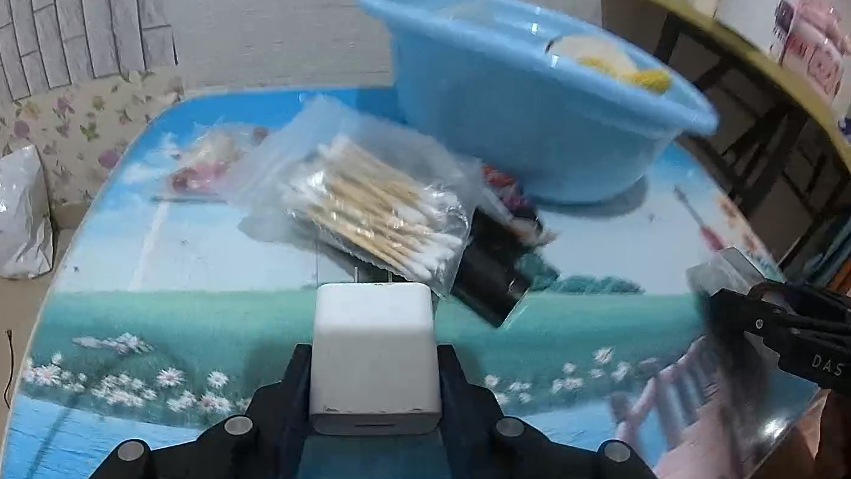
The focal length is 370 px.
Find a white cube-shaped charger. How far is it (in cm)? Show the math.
Position in the image: (374, 352)
Edge pixels: (311, 361), (436, 358)
Apparent size = √((436 - 311)² + (361 - 358)²) = 125 px
Physical size ≈ 3.7 cm
Distance = focal length × physical size / apparent size = 370 × 3.7 / 125 = 11.0 cm
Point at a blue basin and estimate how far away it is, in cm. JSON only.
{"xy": [521, 110], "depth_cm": 15.4}
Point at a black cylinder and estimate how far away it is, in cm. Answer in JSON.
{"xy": [490, 279], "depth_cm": 14.0}
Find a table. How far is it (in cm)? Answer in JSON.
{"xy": [249, 291], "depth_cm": 15.4}
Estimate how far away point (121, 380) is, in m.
0.119
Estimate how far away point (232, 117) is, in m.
0.257
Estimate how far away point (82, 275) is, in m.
0.151
